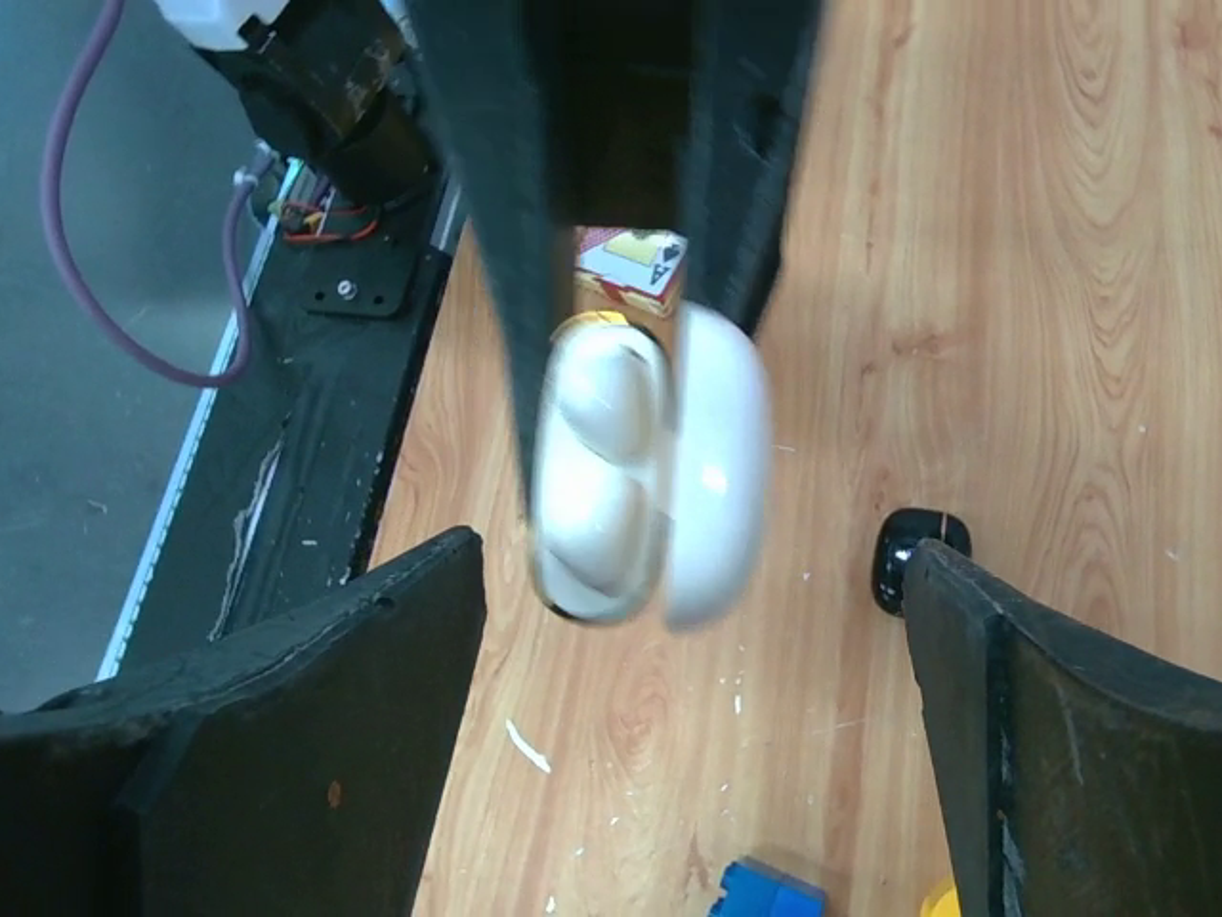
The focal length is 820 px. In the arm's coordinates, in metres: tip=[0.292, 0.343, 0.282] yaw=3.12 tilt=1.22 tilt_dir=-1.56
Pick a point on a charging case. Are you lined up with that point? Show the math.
Charging case: at (652, 421)
Spot straight below the gripper: (692, 552)
Gap right in the picture ≈ -0.004 m
Gap up in the picture ≈ 0.018 m
Picture right, in the arm's axes = (cos(yaw), sin(yaw)) = (cos(3.12), sin(3.12)) = (-1.000, 0.022)
Picture up, in the arm's axes = (-sin(yaw), cos(yaw)) = (-0.022, -1.000)
Move = gap right * picture right + gap up * picture up = -0.004 * (-1.000, 0.022) + 0.018 * (-0.022, -1.000) = (0.004, -0.018) m
New position = tip + move = (0.292, 0.343) + (0.004, -0.018) = (0.296, 0.325) m
Length of the move = sqrt(0.004^2 + (-0.018)^2) = 0.018 m
Lined up (within 0.02 m)? 0.018 < 0.02, so yes
